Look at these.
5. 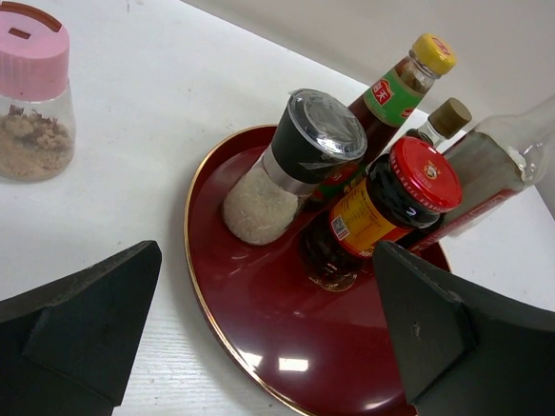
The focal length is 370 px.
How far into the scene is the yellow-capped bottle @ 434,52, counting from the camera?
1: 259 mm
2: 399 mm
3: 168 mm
1
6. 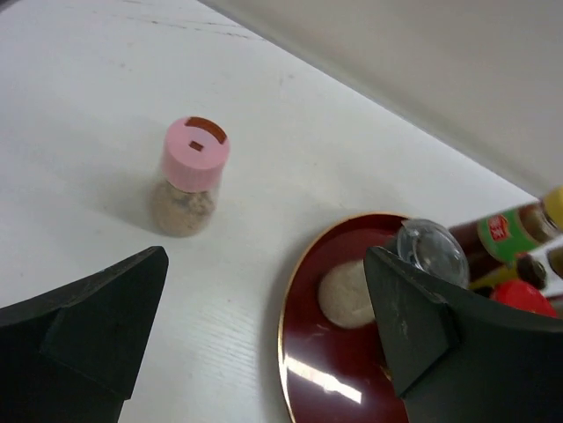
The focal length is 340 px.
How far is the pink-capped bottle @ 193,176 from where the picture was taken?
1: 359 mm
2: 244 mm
2
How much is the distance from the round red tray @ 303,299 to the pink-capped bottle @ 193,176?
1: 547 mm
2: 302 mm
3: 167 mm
3
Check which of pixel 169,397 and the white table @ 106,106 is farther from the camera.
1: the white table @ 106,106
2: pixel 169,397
1
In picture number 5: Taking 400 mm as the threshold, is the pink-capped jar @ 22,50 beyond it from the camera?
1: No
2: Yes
1
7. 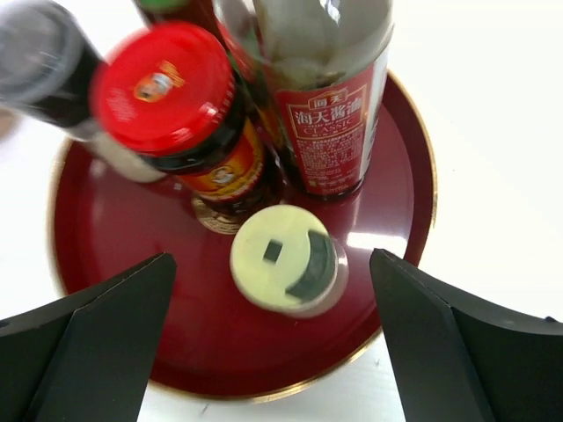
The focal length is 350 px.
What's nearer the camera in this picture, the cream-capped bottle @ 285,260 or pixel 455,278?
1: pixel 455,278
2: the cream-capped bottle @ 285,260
2
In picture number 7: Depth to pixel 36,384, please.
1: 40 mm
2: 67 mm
2
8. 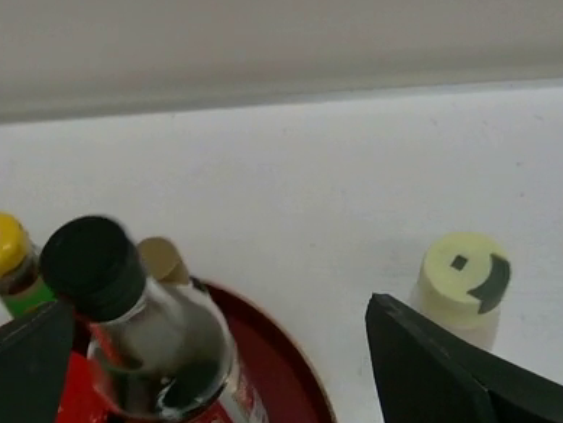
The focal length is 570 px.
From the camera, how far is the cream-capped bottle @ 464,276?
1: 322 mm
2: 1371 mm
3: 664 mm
1
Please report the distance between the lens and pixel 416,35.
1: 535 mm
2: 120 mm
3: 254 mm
1
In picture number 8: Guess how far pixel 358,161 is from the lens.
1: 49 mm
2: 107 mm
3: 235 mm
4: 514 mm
4
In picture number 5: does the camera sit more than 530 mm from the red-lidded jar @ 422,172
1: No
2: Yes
1
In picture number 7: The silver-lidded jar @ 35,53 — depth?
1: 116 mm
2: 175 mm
2
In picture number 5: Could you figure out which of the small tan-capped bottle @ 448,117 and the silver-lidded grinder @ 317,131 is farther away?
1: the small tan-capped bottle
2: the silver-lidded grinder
1
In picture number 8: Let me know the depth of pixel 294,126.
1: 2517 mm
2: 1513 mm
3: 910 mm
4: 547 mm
4
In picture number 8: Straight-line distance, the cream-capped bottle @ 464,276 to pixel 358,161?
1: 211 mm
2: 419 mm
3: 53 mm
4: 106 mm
1
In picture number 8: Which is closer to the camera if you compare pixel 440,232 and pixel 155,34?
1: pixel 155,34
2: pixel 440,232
2
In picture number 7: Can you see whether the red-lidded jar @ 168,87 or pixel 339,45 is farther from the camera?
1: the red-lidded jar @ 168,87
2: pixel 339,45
1
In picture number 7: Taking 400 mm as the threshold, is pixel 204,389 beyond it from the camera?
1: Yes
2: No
2
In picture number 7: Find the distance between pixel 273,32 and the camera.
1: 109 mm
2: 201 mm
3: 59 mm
1
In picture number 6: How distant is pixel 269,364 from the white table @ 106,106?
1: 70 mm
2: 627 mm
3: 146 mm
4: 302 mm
4
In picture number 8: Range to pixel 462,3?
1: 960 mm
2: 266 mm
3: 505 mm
3
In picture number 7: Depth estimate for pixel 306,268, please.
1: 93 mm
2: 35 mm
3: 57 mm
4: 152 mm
4
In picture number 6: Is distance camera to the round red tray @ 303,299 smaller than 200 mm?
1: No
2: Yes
1
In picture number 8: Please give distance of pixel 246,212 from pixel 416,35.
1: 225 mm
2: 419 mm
1
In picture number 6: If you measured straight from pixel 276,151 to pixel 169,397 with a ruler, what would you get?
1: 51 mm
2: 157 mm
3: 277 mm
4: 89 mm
3
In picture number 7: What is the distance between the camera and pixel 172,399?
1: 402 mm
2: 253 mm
2
